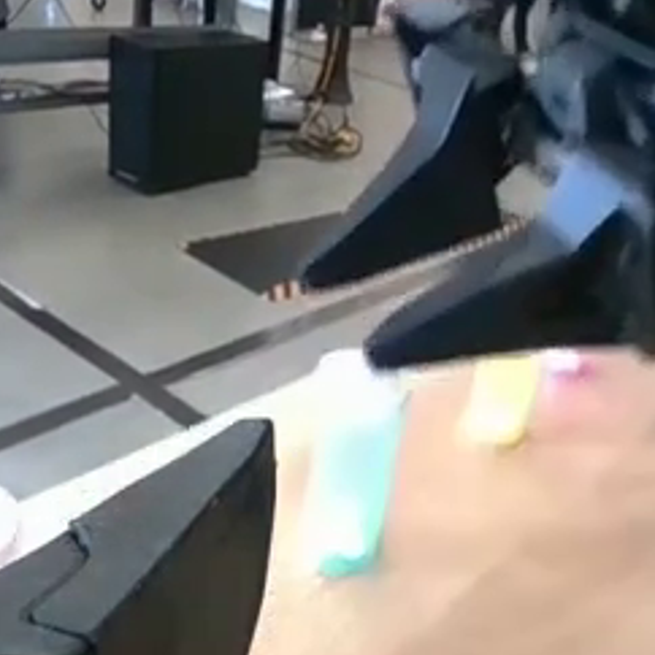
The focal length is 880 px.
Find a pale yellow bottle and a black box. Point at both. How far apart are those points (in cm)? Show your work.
Pale yellow bottle: at (499, 418), depth ≈ 33.3 cm
Black box: at (185, 71), depth ≈ 322.3 cm
Offset across the image ≈ 127.0 cm
Depth offset = 322.3 − 33.3 = 289.0 cm
Distance = √(offset across the image² + depth offset²) = √(127.0² + 289.0²) = 315.7 cm
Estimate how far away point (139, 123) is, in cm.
322.4
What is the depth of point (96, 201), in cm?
317.4
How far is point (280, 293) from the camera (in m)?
2.70
